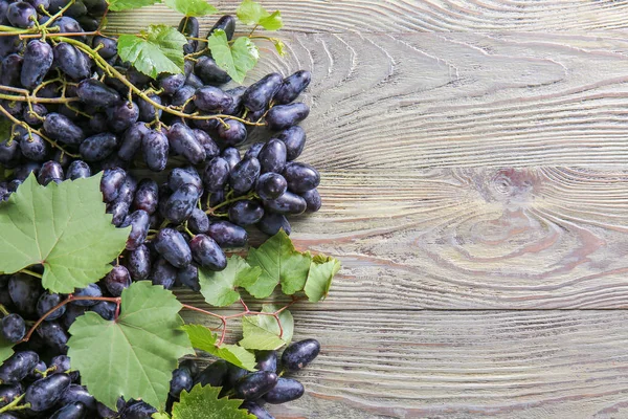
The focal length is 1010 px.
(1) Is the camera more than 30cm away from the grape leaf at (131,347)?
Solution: yes
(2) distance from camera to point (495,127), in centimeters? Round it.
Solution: 79cm
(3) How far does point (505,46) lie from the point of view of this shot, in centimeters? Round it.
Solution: 79cm
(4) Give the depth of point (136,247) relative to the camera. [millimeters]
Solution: 721mm
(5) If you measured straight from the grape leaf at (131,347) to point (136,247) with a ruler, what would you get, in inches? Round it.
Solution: 3in
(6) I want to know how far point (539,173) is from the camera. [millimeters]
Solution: 787mm
